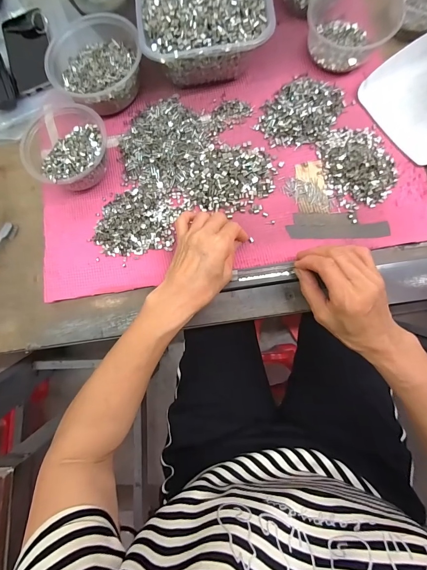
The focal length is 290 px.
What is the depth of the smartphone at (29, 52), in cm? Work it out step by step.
Edges: (20, 14), (36, 92)
Actual span across the line of sight ≈ 13.2 cm
Apparent span = √((36 - 20)² + (92 - 14)²) = 80 px
Depth = focal length × actual span / apparent span = 290 × 13.2 / 80 = 47.9 cm
